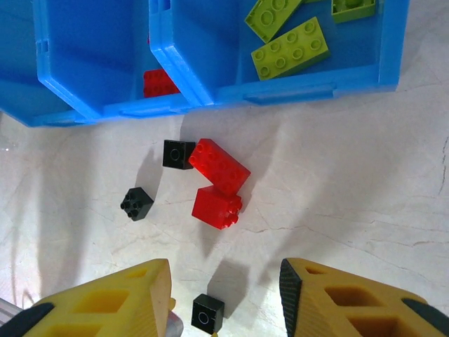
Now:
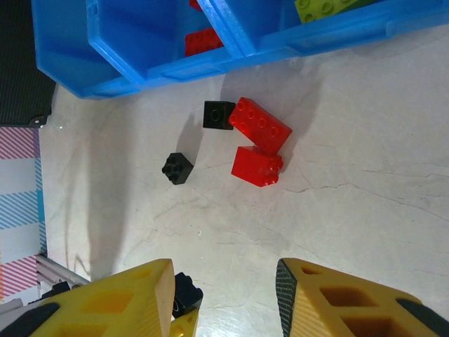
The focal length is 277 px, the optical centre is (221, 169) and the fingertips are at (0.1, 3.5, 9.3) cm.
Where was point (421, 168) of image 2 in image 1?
[366, 214]
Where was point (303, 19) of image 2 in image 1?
[259, 71]
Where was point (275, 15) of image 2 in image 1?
[232, 65]
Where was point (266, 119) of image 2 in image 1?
[225, 162]
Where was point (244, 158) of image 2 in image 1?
[204, 201]
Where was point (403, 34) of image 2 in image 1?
[348, 91]
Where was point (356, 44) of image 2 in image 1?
[308, 99]
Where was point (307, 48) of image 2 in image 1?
[263, 99]
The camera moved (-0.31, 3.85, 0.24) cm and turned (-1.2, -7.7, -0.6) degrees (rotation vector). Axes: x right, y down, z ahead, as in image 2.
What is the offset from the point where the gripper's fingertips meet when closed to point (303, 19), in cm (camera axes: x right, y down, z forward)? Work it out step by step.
Match in image 1: (259, 71)
Lens distortion: small
Without the rotation = (259, 71) rotated by (1.2, 7.7, 0.6) degrees = (299, 62)
Parallax in y = 62 - 19 = 43 px
Pixels from centre = 62 - 169 = -107 px
Depth = (focal length × move down - pixels from centre × move ahead) / parallax = (277 × 3.85 - (-107) × 0.24) / 43 = (1066.45 - (-25.68)) / 43 = 1092.13 / 43 = 25.4 cm
Right of the camera ≈ 7.6 cm
Down from the camera ≈ -13.9 cm
Offset = (right, down, depth) - fingertips = (7.6, -13.9, 25.4) - (0.1, 3.5, 9.3) = (7.5, -17.4, 16.1) cm
Between the fingers? no
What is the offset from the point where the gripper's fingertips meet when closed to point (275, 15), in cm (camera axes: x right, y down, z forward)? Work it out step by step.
Match in image 1: (232, 65)
Lens distortion: small
Without the rotation = (232, 65) rotated by (1.2, 7.7, 0.6) degrees = (271, 57)
Parallax in y = 57 - 15 = 42 px
Pixels from centre = 57 - 169 = -112 px
Depth = (focal length × move down - pixels from centre × move ahead) / parallax = (277 × 3.85 - (-112) × 0.24) / 42 = (1066.45 - (-26.88)) / 42 = 1093.33 / 42 = 26.0 cm
Right of the camera ≈ 5.2 cm
Down from the camera ≈ -14.6 cm
Offset = (right, down, depth) - fingertips = (5.2, -14.6, 26.0) - (0.1, 3.5, 9.3) = (5.1, -18.1, 16.7) cm
Between the fingers? no
